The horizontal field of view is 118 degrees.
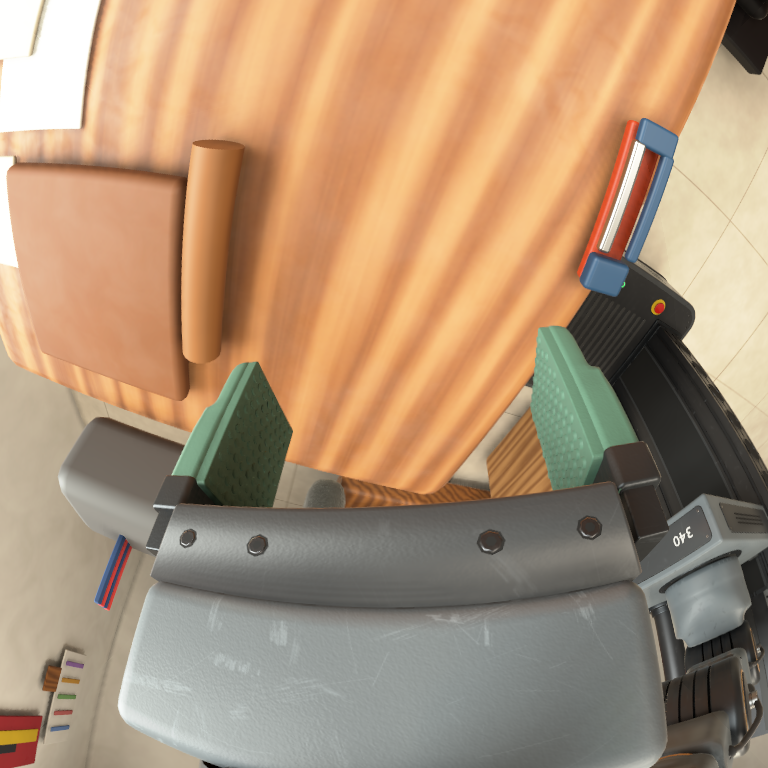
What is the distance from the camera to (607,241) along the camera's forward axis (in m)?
0.213

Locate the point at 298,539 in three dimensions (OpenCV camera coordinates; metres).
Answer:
(-0.016, 0.029, 0.065)

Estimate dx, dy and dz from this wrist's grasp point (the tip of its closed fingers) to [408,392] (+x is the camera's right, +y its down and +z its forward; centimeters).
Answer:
(1.7, 0.7, 22.1)

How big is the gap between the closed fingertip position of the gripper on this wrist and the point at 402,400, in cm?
23.0

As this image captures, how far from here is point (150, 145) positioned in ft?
0.661

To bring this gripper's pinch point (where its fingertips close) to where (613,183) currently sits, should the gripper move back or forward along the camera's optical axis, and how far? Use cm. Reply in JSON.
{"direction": "forward", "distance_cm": 6.8}

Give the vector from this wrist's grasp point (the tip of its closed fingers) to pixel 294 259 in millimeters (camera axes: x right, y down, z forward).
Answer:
(-74, -95, 137)

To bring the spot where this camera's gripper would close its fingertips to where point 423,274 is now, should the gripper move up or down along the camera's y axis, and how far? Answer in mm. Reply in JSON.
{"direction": "up", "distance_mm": 83}

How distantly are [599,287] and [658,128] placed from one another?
0.127 m

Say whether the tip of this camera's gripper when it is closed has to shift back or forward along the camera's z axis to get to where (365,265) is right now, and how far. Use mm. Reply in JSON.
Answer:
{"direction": "forward", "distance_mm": 138}

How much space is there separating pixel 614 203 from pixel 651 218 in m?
0.032

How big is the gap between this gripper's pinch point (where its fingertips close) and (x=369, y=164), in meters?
0.170

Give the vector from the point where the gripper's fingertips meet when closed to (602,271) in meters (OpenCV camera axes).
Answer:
(0.152, -0.082, 0.099)

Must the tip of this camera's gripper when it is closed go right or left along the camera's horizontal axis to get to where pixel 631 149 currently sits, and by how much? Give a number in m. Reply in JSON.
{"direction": "right", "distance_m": 0.153}

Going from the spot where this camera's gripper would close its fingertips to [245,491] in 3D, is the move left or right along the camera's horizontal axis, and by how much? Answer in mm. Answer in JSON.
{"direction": "left", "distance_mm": 49}

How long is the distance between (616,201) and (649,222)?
0.104ft

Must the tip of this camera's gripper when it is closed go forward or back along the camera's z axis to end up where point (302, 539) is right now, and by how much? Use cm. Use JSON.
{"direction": "back", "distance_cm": 6.7}

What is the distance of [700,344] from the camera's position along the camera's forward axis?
1.137m

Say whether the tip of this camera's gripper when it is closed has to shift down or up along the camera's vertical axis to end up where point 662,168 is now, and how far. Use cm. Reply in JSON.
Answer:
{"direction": "up", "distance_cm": 14.4}

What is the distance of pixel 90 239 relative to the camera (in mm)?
226
